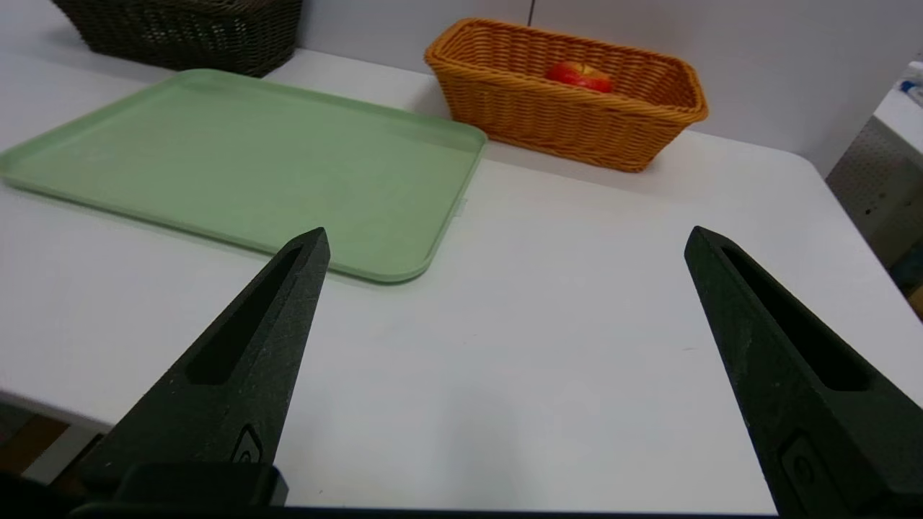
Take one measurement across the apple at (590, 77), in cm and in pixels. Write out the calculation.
Physical size ~ 6.8 cm
Endpoints: (551, 68), (612, 83)
Apparent size = sqrt((612 - 551)**2 + (83 - 68)**2) = 63 px
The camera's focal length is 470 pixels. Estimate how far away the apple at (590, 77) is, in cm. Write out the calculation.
Depth = focal length * physical size / apparent size = 470 * 6.8 / 63 = 50.7 cm
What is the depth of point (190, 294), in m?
0.318
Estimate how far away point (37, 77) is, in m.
0.523
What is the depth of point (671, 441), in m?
0.276
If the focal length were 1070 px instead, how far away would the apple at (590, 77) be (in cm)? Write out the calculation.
Depth = focal length * physical size / apparent size = 1070 * 6.8 / 63 = 115.5 cm
